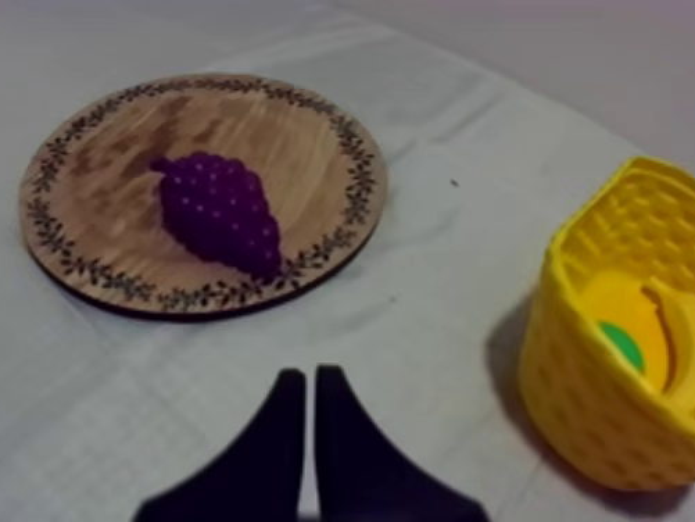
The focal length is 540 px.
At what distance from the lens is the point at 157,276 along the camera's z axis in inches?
13.22

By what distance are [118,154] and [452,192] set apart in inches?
11.28

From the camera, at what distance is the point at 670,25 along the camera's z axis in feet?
1.56

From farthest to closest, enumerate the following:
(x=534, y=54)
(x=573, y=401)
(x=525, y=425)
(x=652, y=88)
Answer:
1. (x=534, y=54)
2. (x=652, y=88)
3. (x=525, y=425)
4. (x=573, y=401)

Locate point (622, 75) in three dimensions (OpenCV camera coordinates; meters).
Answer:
(0.318, -0.213, 0.538)

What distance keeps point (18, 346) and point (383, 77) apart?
0.45 metres

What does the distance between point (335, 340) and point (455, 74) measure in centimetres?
39.8

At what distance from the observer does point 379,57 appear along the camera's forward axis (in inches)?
23.46

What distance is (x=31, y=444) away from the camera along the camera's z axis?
9.92 inches

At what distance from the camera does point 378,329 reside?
1.123ft

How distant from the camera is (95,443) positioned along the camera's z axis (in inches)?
10.28

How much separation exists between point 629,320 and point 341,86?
14.01 inches

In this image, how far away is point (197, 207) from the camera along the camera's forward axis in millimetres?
340

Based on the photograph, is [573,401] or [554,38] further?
[554,38]

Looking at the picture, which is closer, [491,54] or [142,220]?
[142,220]

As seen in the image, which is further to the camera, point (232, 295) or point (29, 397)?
point (232, 295)

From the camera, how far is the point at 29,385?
27.5 centimetres

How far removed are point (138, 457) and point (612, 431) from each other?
0.822 feet

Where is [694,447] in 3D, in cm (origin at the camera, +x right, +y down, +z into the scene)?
(16.5, 8.8, 20.6)

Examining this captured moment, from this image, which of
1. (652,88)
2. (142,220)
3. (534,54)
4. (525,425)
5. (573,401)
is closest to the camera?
(573,401)

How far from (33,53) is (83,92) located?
0.14m

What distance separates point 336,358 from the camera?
324 millimetres

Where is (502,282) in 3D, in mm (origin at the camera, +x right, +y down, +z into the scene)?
(114, 16, 386)
